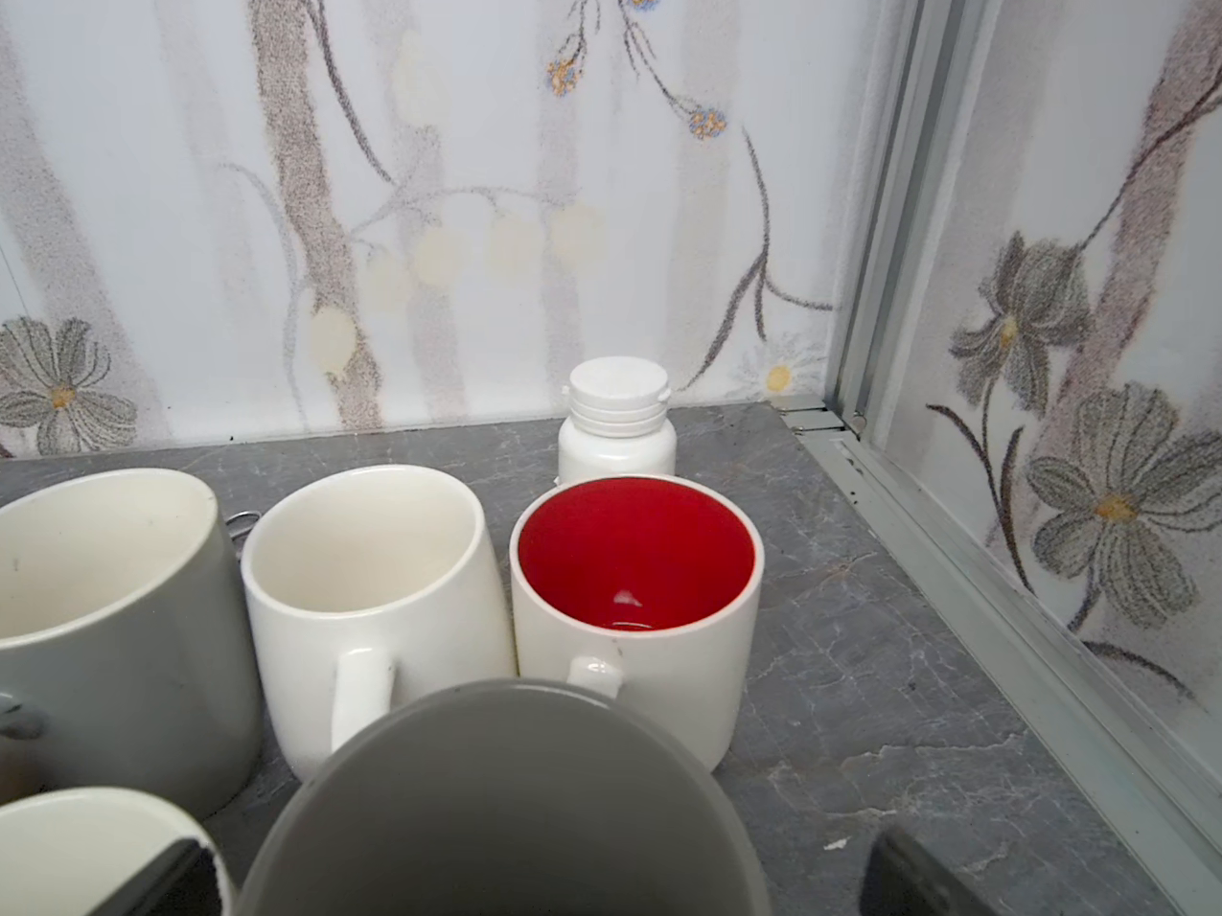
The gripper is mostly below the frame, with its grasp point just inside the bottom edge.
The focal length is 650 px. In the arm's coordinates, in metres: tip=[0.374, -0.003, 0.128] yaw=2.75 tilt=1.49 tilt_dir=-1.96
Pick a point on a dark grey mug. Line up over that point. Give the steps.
Dark grey mug: pixel (491, 900)
Going straight down, the gripper lands: below the image
Gap right in the image ≈ -0.015 m
Gap up in the image ≈ 0.035 m
Image right, in the arm's axes = (cos(yaw), sin(yaw)) = (cos(2.75), sin(2.75)) = (-0.924, 0.382)
Image up, in the arm's axes = (-sin(yaw), cos(yaw)) = (-0.382, -0.924)
Move = gap right × image right + gap up × image up = -0.015 × (-0.924, 0.382) + 0.035 × (-0.382, -0.924) = (0.000, -0.038) m
Goal = tip + move = (0.374, -0.003) + (0.000, -0.038) = (0.374, -0.041) m
Length of the move = √(0.000² + (-0.038)²) = 0.038 m
Lined up to begin with (within 0.02 m)? 0.038 ≥ 0.02, so no
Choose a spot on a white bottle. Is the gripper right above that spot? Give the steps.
White bottle: pixel (617, 416)
Going straight down, the gripper lands: below the image
Gap right in the image ≈ 0.033 m
Gap up in the image ≈ 0.178 m
Image right, in the arm's axes = (cos(yaw), sin(yaw)) = (cos(2.75), sin(2.75)) = (-0.924, 0.382)
Image up, in the arm's axes = (-sin(yaw), cos(yaw)) = (-0.382, -0.924)
Move = gap right × image right + gap up × image up = 0.033 × (-0.924, 0.382) + 0.178 × (-0.382, -0.924) = (-0.098, -0.152) m
Goal = tip + move = (0.374, -0.003) + (-0.098, -0.152) = (0.276, -0.155) m
Length of the move = √((-0.098)² + (-0.152)²) = 0.181 m
Lined up (within 0.02 m)? 0.181 ≥ 0.02, so no
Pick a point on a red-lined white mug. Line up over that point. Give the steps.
Red-lined white mug: pixel (634, 591)
Going straight down, the gripper lands: below the image
Gap right in the image ≈ 0.038 m
Gap up in the image ≈ 0.152 m
Image right, in the arm's axes = (cos(yaw), sin(yaw)) = (cos(2.75), sin(2.75)) = (-0.924, 0.382)
Image up, in the arm's axes = (-sin(yaw), cos(yaw)) = (-0.382, -0.924)
Move = gap right × image right + gap up × image up = 0.038 × (-0.924, 0.382) + 0.152 × (-0.382, -0.924) = (-0.093, -0.126) m
Goal = tip + move = (0.374, -0.003) + (-0.093, -0.126) = (0.281, -0.129) m
Length of the move = √((-0.093)² + (-0.126)²) = 0.157 m
Lined up to begin with (within 0.02 m)? 0.157 ≥ 0.02, so no
